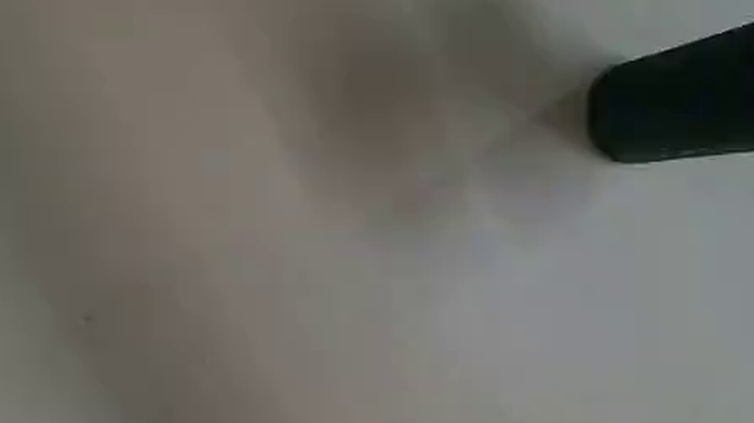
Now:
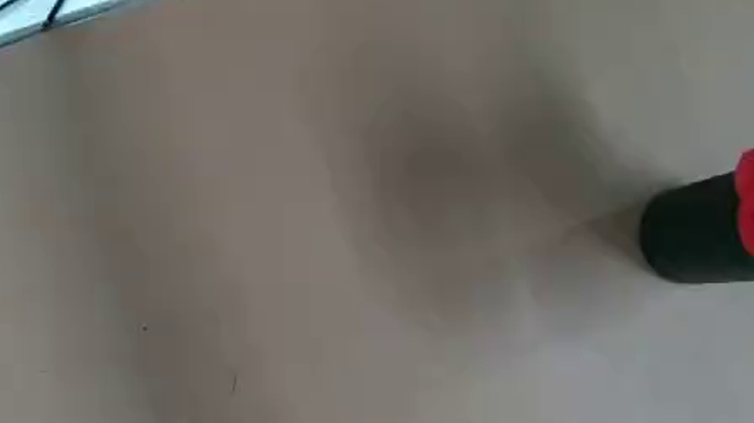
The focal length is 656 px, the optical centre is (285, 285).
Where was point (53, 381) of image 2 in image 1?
out of view
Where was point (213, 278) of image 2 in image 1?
[153, 244]
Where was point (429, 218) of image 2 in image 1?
[377, 135]
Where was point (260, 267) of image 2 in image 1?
[204, 221]
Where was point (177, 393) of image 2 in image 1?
[139, 378]
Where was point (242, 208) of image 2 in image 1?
[169, 157]
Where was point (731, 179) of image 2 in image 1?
[696, 56]
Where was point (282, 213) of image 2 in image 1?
[217, 155]
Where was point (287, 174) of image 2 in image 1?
[214, 109]
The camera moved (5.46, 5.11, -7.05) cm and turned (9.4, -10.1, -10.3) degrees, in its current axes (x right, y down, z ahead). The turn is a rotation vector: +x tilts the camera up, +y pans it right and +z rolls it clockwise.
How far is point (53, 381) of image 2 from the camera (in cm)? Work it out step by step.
In image 1: out of view, so can't triangulate
Estimated depth ≈ 61.5 cm
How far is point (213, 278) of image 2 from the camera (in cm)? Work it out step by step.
In image 1: (153, 244)
Lens distortion: small
Without the rotation = (153, 244) rotated by (-9.4, 10.1, 10.3) degrees = (270, 339)
Disparity in y = 339 − 278 = 61 px
Pixels from centre = 339 − 285 = 54 px
Depth = (focal length × move down − pixels from centre × move ahead) / disparity = (656 × 5.11 − 54 × (-7.05)) / 61 = (3352.16 − (-380.7)) / 61 = 3732.86 / 61 = 61.2 cm
